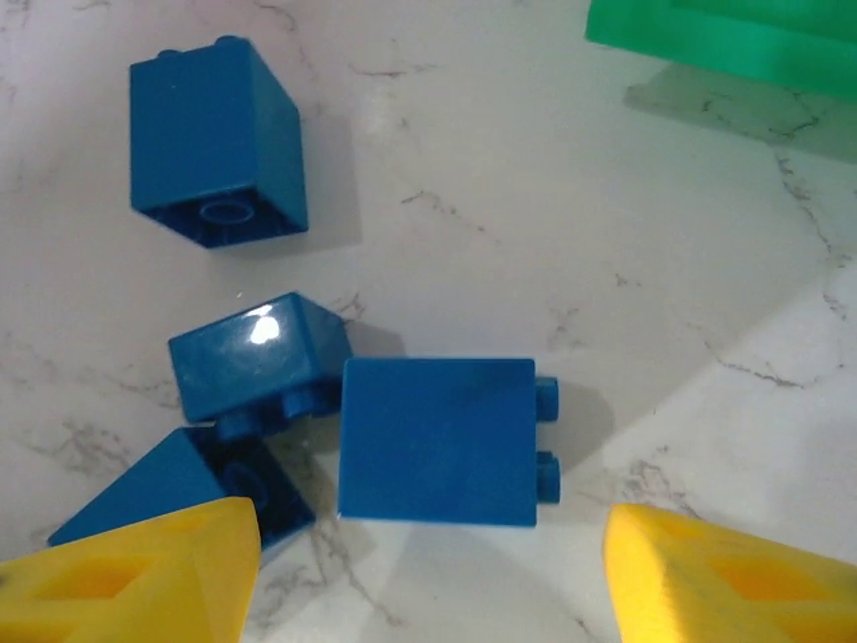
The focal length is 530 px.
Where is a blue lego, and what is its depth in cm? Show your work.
Position in the image: (216, 123)
Edge pixels: (206, 47), (222, 245)
Size in pixels = √((222 − 206)² + (245 − 47)²) = 199 px
Actual size ≈ 4.9 cm
Depth = focal length × actual size ÷ size in pixels = 530 × 4.9 ÷ 199 = 13.1 cm
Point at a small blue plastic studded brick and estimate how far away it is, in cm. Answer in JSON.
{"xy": [263, 367], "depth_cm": 11.0}
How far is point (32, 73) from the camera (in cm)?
17.3
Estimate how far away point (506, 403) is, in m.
0.100
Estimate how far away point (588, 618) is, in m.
0.120
